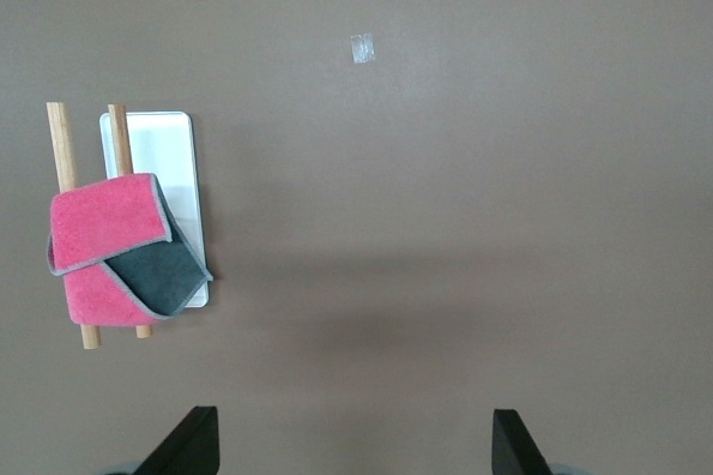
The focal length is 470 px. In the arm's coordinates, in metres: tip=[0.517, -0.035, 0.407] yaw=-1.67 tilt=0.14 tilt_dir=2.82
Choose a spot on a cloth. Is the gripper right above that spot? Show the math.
Cloth: at (124, 257)
Going straight down, the gripper lands at: (389, 216)
Offset right in the picture: about -0.263 m
Offset up in the picture: about -0.017 m
Picture right, in the arm's axes = (cos(yaw), sin(yaw)) = (cos(-1.67), sin(-1.67)) = (-0.099, -0.995)
Picture up, in the arm's axes = (-sin(yaw), cos(yaw)) = (0.995, -0.099)
Move = offset right * picture right + offset up * picture up = -0.263 * (-0.099, -0.995) + (-0.017) * (0.995, -0.099) = (0.009, 0.263) m
New position = tip + move = (0.517, -0.035) + (0.009, 0.263) = (0.526, 0.228) m
Distance to move = sqrt(0.009^2 + 0.263^2) = 0.263 m
Lined up (within 0.02 m)? 0.263 >= 0.02, so no
